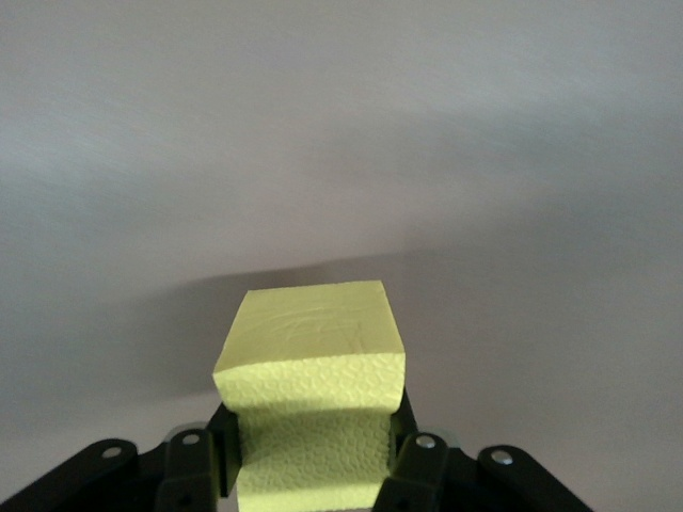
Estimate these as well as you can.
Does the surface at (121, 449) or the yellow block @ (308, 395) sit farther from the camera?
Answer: the yellow block @ (308, 395)
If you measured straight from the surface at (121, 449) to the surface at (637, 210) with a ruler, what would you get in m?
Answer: 0.293 m
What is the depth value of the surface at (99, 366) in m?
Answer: 0.236 m
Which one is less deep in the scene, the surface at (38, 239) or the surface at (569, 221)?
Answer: the surface at (38, 239)
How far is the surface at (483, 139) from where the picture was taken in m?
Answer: 0.231 m
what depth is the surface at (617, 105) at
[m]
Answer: 0.235 m
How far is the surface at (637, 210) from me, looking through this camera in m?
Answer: 0.254 m
